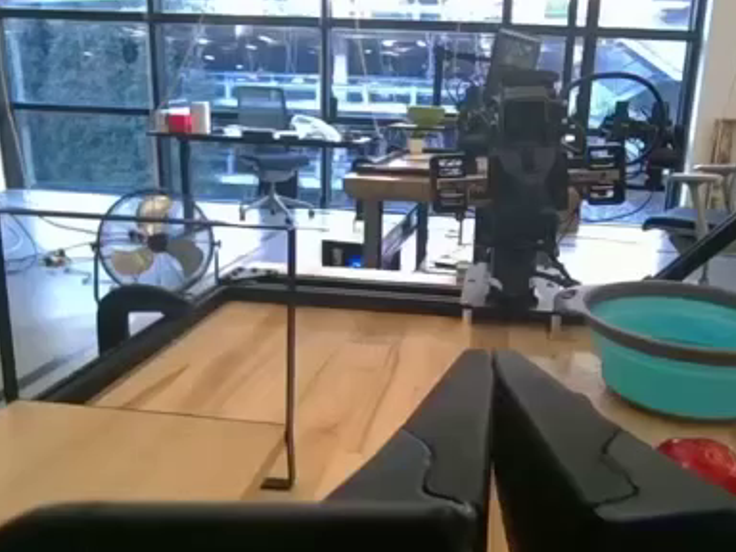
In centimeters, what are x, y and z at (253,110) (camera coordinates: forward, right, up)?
(445.9, -78.4, 116.2)

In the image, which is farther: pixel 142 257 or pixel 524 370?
pixel 142 257

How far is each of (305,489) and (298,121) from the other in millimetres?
4181

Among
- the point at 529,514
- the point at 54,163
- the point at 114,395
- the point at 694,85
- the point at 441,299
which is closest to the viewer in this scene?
the point at 529,514

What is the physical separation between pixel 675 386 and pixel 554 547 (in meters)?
0.511

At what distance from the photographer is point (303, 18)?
14.071 ft

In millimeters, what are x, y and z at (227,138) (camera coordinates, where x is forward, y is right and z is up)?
(4353, -942, 933)

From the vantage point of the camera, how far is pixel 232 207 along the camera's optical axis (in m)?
4.395

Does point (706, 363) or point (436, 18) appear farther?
point (436, 18)

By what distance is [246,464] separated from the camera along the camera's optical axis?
0.392 metres

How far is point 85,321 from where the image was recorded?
10.479 ft

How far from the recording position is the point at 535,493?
0.074 metres

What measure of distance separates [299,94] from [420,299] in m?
3.841

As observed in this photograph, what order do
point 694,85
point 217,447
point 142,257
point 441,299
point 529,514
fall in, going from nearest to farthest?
point 529,514 → point 217,447 → point 441,299 → point 142,257 → point 694,85

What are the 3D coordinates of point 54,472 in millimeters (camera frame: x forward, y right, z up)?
(389, -183, -116)

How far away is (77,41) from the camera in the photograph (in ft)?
14.908

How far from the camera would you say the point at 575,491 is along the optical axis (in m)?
0.059

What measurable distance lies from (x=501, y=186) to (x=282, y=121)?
13.289ft

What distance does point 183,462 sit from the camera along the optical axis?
0.394 metres

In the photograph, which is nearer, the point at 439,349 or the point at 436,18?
the point at 439,349

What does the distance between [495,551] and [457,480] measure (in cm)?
35.4

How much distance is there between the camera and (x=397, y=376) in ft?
2.037

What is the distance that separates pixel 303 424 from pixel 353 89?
13.235 feet
